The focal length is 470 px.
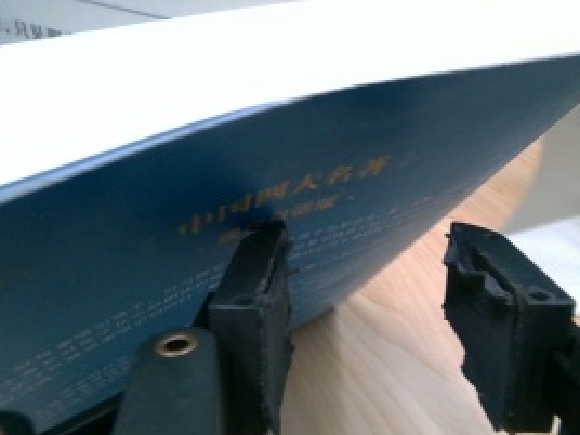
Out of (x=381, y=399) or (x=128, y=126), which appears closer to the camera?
(x=128, y=126)

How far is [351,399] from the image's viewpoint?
0.251 m

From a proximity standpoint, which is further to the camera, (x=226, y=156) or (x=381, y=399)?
(x=381, y=399)

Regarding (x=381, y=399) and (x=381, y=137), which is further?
(x=381, y=399)

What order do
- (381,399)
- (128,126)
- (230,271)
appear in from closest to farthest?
(128,126), (230,271), (381,399)

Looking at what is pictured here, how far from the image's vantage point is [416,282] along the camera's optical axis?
0.319m

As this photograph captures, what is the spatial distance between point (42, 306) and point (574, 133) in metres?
0.347

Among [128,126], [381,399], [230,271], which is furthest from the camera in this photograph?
[381,399]

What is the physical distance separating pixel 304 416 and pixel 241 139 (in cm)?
21.2

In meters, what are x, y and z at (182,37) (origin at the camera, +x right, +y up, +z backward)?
(-0.014, 0.024, -0.063)

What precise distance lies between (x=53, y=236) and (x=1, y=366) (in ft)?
0.131

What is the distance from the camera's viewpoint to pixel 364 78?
2.61 inches

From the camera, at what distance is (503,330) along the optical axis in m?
0.075

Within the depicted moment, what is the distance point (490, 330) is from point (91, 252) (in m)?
0.066

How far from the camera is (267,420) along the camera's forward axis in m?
0.076

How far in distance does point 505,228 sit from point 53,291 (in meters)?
0.337

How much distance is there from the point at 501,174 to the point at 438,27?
395 millimetres

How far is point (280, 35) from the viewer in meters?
0.066

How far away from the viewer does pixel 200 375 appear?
0.205ft

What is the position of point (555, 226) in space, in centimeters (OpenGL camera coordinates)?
(21.3, -0.7, -36.0)

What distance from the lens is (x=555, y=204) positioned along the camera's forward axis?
1.156 feet

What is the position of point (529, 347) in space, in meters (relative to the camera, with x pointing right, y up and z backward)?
(0.038, -0.021, -0.071)

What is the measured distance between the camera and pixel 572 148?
32.5 centimetres
